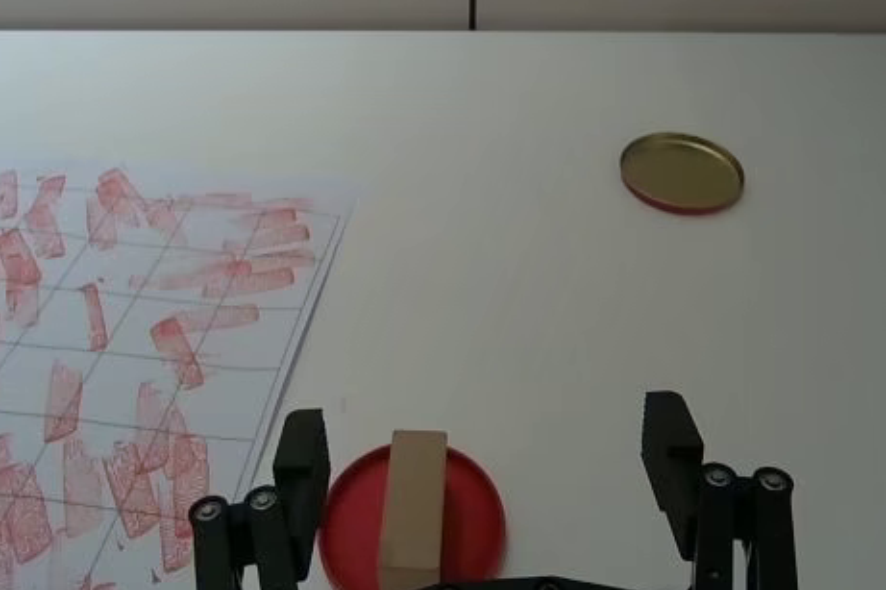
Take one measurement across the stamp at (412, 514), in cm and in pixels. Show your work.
True size ≈ 1.8 cm
Endpoints: (383, 513), (442, 516)
Size in pixels = √((442 - 383)² + (516 - 513)²) = 59 px
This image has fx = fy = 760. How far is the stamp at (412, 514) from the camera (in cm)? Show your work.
Depth = focal length × true size / size in pixels = 760 × 1.8 / 59 = 23.2 cm
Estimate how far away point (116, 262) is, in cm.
35.8
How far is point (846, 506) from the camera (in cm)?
28.0
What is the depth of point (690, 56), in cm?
49.8
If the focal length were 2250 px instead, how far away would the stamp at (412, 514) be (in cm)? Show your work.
Depth = focal length × true size / size in pixels = 2250 × 1.8 / 59 = 68.6 cm
